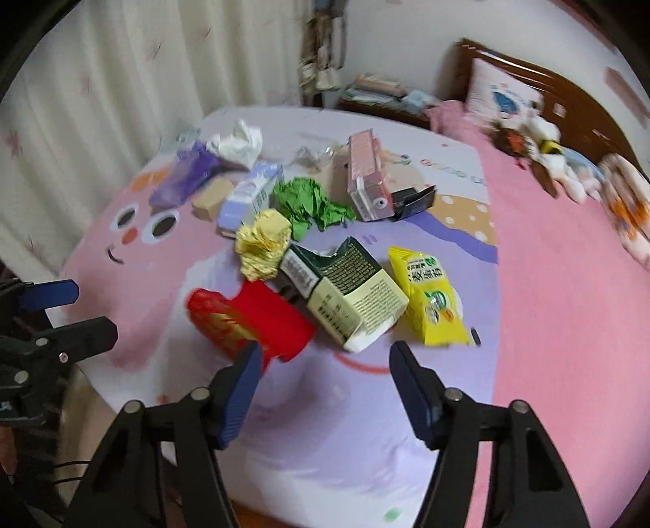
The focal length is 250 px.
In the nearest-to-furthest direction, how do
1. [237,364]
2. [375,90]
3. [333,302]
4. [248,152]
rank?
1. [237,364]
2. [333,302]
3. [248,152]
4. [375,90]

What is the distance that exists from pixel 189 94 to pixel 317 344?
0.65m

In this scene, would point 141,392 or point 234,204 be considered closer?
point 141,392

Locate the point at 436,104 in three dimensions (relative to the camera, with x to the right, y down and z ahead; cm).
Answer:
(53.0, -84.2, 89.4)

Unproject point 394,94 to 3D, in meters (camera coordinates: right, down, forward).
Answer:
(0.315, -0.850, 0.888)

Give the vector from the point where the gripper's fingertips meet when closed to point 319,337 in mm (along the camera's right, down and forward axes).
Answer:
(-7, 15, 88)

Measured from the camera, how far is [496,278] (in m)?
0.25

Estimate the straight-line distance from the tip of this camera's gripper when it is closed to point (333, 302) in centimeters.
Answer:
5.0

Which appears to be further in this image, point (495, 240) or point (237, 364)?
point (495, 240)

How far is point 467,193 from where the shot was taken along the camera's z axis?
328 millimetres

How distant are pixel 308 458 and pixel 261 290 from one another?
0.507 feet

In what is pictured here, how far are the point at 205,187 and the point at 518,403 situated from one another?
1.357 feet

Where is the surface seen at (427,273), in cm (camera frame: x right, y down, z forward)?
(9.7, -0.6, 22.5)

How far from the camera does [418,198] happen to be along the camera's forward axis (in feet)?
0.87

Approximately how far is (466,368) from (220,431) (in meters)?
0.22

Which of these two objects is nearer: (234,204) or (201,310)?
(201,310)

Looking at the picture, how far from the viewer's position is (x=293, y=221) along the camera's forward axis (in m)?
0.26

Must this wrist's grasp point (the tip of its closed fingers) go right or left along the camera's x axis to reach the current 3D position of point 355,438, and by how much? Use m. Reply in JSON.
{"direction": "right", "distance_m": 0.023}

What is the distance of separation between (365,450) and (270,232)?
0.685 feet

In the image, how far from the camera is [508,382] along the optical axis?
30.0cm

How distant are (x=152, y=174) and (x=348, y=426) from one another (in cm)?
52.2

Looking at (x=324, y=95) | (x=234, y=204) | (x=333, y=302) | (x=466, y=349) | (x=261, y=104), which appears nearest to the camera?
(x=333, y=302)

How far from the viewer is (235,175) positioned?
34.3cm

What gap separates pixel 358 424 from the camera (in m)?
0.18

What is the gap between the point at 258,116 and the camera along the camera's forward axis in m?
0.47

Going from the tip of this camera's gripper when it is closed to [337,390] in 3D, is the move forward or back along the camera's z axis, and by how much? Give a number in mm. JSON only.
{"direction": "forward", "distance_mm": 65}

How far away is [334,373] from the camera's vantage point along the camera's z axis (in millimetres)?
202
